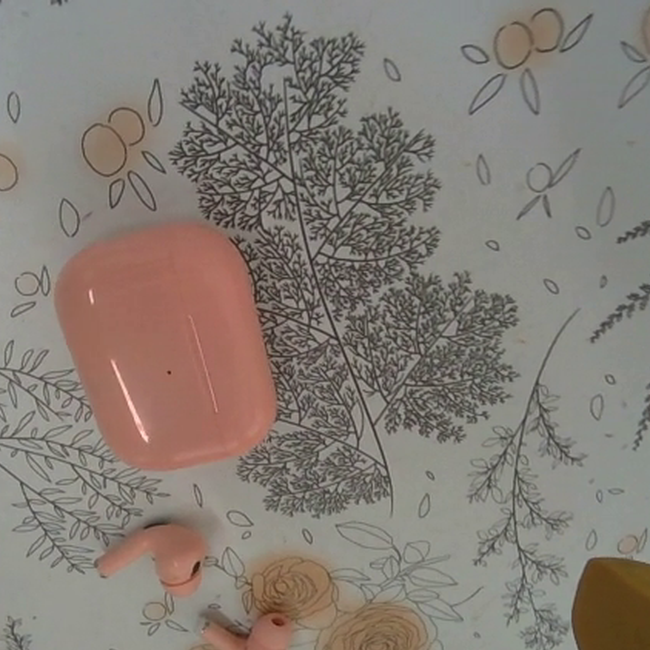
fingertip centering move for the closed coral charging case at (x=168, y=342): left by 2.5 cm / up by 1.7 cm
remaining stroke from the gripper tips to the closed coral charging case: 5.7 cm
